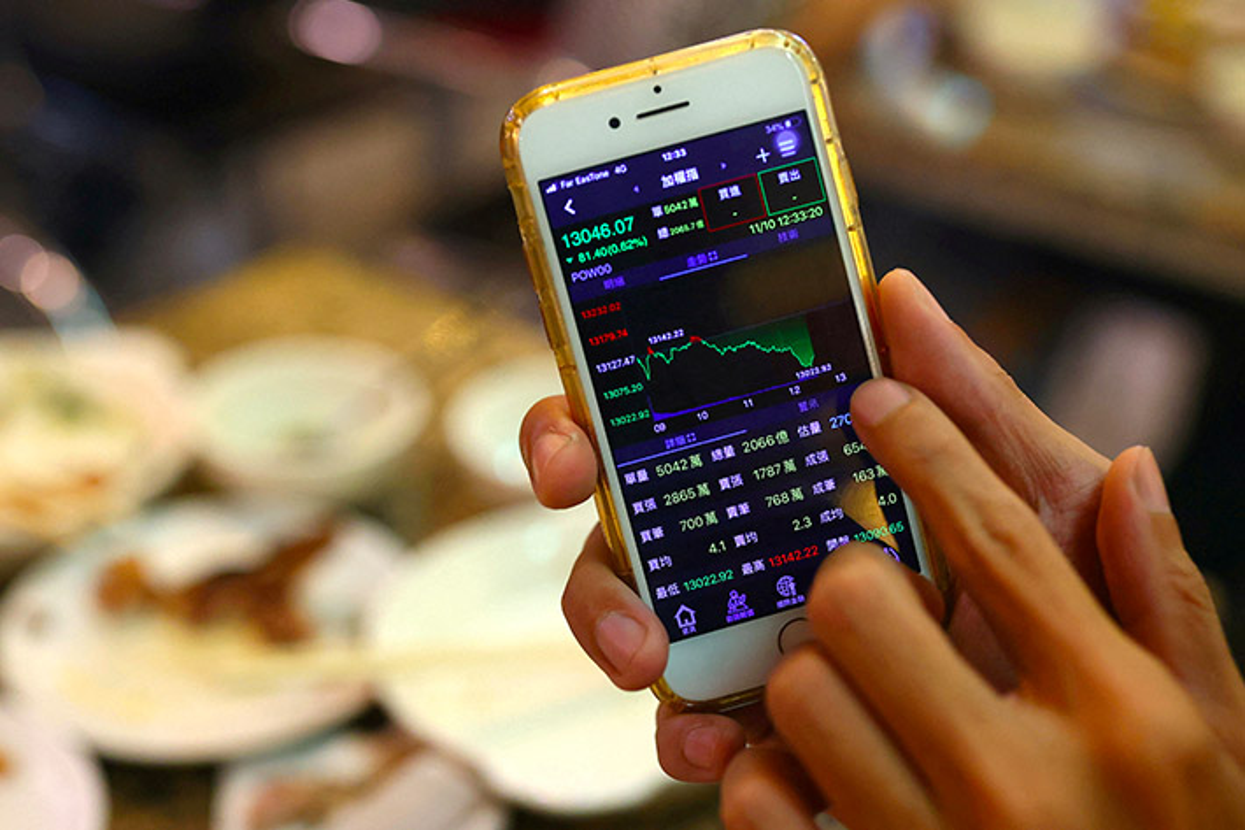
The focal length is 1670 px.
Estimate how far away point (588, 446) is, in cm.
35.3
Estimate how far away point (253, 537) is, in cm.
51.7
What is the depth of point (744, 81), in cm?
36.1
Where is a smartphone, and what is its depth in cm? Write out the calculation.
Pixel: (712, 336)
Edge pixels: (665, 57), (760, 688)
Span in the image = sqrt((760 - 665)^2 + (688 - 57)^2) = 638 px
Real span: about 13.7 cm
Depth = focal length * real span / span in the image = 1670 * 13.7 / 638 = 35.9 cm
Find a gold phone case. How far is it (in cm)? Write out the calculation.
Pixel: (549, 278)
Edge pixels: (660, 699), (691, 46)
Span in the image = sqrt((691 - 660)^2 + (699 - 46)^2) = 654 px
Real span: about 14.0 cm
Depth = focal length * real span / span in the image = 1670 * 14.0 / 654 = 35.7 cm
